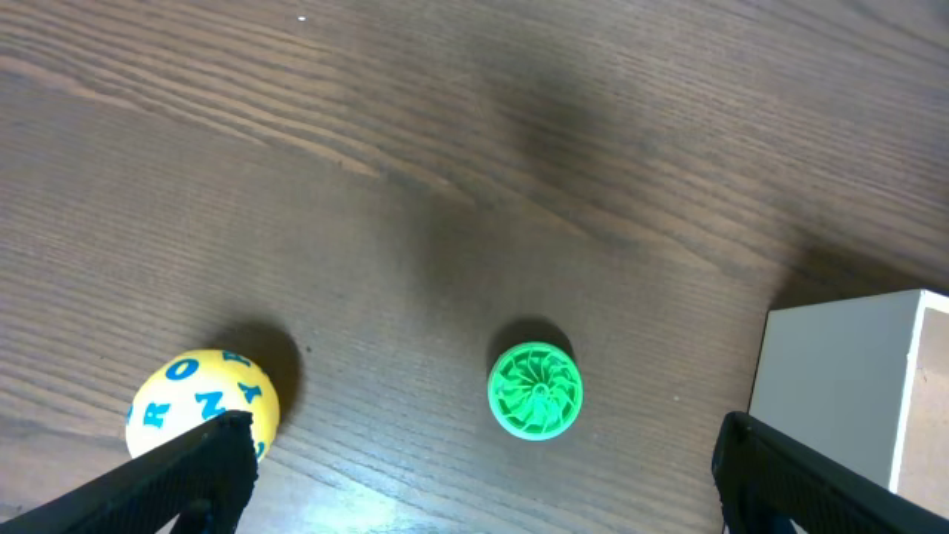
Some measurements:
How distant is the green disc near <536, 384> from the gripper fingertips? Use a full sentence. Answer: The gap between the jaw tips and the green disc near <536, 384> is about 16.8 cm.
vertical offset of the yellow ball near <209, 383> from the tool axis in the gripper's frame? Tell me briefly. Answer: Go 7.2 cm down.
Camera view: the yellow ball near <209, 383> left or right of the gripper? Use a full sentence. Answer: To bring the tool in line with the yellow ball near <209, 383>, nudge it left.
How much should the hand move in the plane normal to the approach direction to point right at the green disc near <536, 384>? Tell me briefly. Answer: You'd move 3.2 cm right and 9.7 cm down.
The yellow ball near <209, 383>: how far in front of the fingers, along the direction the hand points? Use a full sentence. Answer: The along-axis distance from the fingertips to the yellow ball near <209, 383> works out to 10.3 cm.
